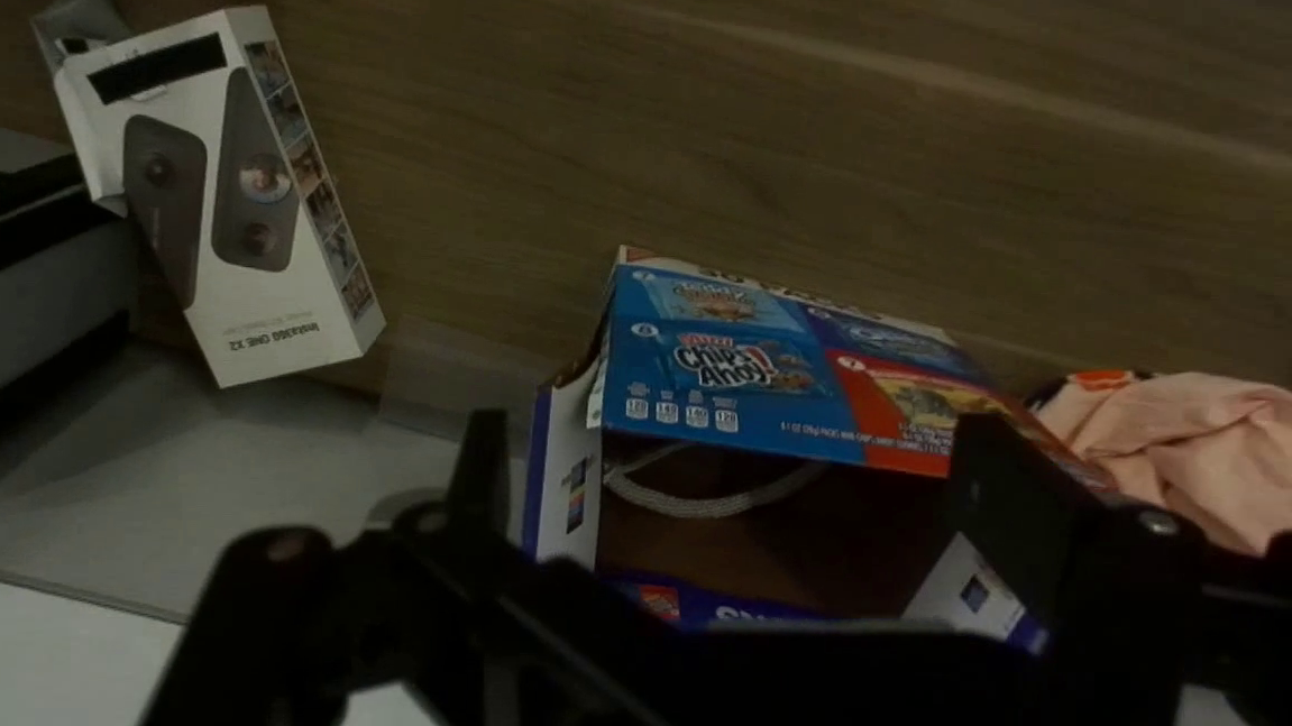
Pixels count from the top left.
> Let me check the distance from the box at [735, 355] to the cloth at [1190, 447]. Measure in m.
Approximately 0.398 m
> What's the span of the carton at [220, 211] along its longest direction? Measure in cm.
Approximately 23.5 cm
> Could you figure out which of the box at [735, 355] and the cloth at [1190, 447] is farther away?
The cloth
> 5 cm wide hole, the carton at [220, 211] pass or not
No
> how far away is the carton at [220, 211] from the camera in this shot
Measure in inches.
Approximately 21.4 in
